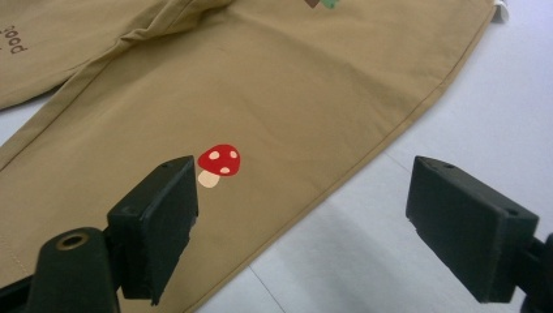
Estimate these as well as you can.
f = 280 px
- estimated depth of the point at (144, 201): 6.9 centimetres
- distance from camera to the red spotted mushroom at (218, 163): 15.7 centimetres
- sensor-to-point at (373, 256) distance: 13.0 centimetres
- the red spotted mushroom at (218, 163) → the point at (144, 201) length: 8.8 centimetres
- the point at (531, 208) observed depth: 13.7 centimetres
